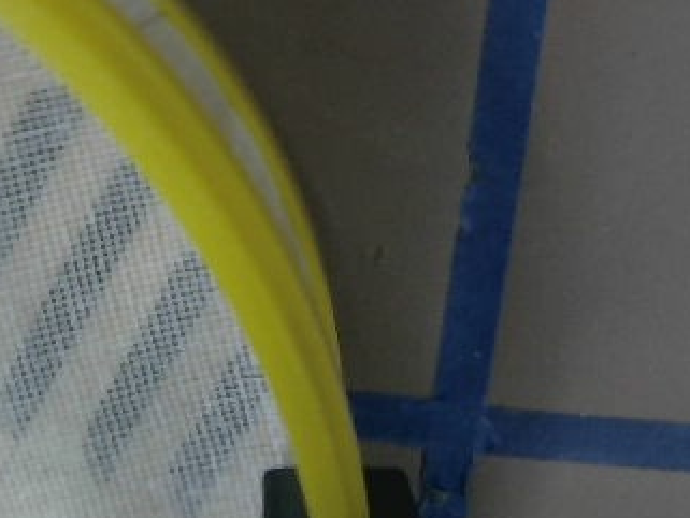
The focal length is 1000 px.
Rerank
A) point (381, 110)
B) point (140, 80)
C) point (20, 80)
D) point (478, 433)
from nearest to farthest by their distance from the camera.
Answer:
point (140, 80) → point (20, 80) → point (381, 110) → point (478, 433)

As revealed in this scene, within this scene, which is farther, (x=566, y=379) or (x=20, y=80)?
(x=566, y=379)

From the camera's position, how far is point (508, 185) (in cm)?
17.8

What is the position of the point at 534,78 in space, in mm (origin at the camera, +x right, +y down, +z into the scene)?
(32, -31, 173)

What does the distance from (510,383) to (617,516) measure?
0.117 feet

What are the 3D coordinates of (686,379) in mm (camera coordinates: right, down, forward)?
(63, 22, 193)

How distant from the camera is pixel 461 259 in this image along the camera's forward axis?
18.2 cm

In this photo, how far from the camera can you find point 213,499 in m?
0.165

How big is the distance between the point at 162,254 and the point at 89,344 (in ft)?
0.068

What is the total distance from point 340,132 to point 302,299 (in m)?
0.057

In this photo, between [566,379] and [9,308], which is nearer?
[9,308]

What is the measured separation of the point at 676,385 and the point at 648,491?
0.073ft

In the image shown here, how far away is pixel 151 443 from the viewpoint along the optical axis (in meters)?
0.164

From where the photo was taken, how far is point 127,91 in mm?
110

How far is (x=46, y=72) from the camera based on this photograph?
0.478ft

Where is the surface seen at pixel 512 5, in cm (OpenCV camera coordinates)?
(2.8, -4.3, 16.8)

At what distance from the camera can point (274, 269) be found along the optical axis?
12.0cm

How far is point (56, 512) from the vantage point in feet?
0.551

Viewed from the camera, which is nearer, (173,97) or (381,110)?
(173,97)

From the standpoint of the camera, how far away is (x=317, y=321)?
127 mm

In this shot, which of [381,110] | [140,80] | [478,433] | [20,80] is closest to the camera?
[140,80]

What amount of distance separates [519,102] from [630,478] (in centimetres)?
7.7
